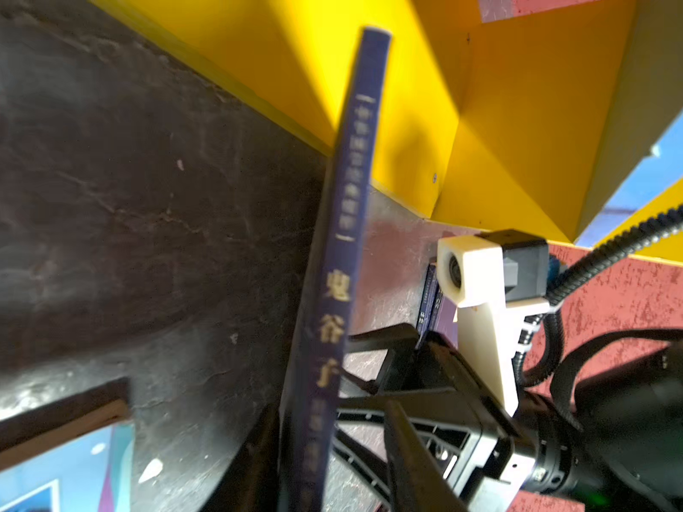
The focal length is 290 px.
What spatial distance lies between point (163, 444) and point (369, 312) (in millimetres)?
175

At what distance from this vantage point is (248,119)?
0.408ft

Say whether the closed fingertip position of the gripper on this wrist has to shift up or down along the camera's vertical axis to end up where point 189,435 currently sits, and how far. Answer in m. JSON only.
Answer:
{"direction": "down", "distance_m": 0.028}

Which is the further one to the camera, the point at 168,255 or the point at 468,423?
the point at 468,423

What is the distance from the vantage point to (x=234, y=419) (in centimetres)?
15.4

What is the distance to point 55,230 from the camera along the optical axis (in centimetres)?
8.1

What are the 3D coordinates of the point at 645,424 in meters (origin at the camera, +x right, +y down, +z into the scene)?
(0.149, 0.077, 0.146)

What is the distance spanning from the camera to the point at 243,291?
142 millimetres

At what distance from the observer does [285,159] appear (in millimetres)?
146

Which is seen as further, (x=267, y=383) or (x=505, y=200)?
(x=505, y=200)

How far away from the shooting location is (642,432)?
0.15 metres

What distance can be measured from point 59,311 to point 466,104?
0.35 m

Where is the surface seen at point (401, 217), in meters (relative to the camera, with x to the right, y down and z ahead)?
(0.057, -0.034, 0.275)

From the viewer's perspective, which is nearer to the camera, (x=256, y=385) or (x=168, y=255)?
(x=168, y=255)

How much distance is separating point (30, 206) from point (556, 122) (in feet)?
1.13

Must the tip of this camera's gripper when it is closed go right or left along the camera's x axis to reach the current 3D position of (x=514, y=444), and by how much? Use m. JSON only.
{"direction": "right", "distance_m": 0.084}

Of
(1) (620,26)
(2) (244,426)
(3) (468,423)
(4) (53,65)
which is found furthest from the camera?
(1) (620,26)

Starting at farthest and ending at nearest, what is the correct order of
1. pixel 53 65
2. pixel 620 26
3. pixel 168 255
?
pixel 620 26
pixel 168 255
pixel 53 65

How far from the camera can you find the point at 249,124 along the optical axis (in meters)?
0.12

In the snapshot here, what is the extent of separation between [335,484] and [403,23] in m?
0.36

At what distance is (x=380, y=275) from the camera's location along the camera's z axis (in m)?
0.26

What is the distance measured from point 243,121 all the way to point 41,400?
0.12 metres

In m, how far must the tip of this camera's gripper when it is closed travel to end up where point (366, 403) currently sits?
0.05

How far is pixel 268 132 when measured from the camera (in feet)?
0.44

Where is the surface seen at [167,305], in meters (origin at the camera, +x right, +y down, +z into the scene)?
(-0.069, 0.018, 0.113)

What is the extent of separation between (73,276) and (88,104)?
49 millimetres

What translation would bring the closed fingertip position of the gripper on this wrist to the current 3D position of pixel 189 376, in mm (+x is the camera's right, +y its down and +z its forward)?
(-64, 0, 33)
